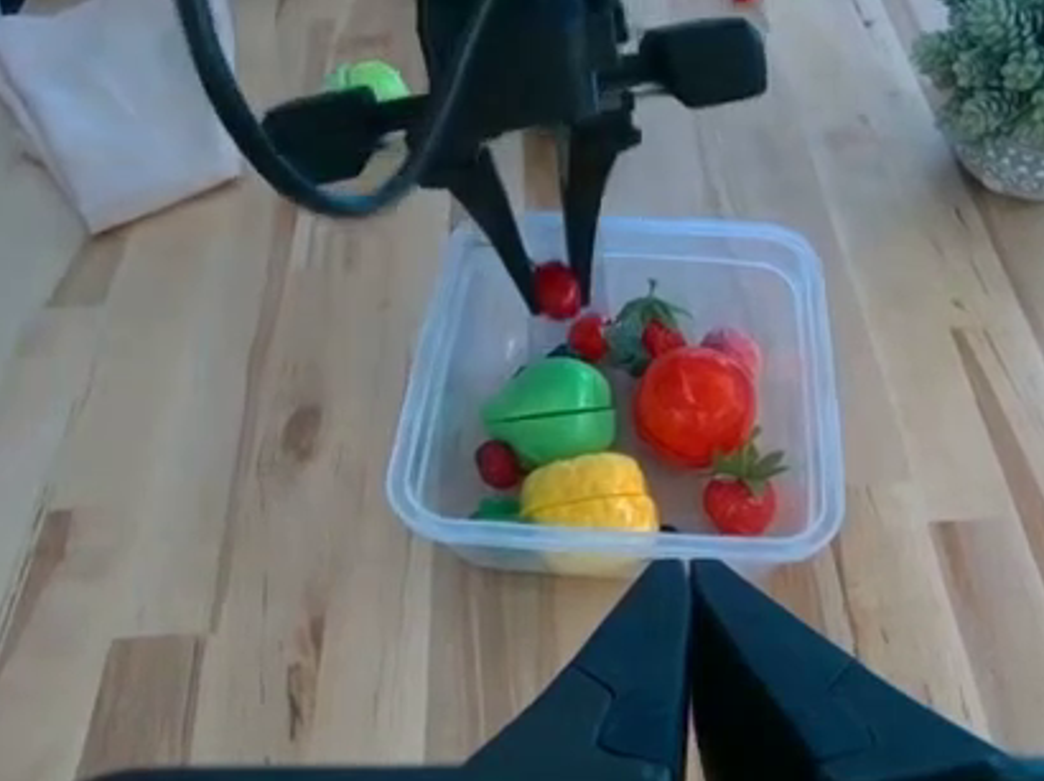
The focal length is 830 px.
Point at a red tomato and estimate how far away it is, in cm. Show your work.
Location: (693, 395)
Endpoints: (635, 407), (754, 407)
Size in the image = 754 − 635 = 119 px
True size ≈ 5.3 cm
Distance = focal length × true size / size in the image = 830 × 5.3 / 119 = 37.0 cm
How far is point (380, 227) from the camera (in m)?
0.474
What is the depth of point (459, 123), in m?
0.290
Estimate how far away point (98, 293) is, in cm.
44.5
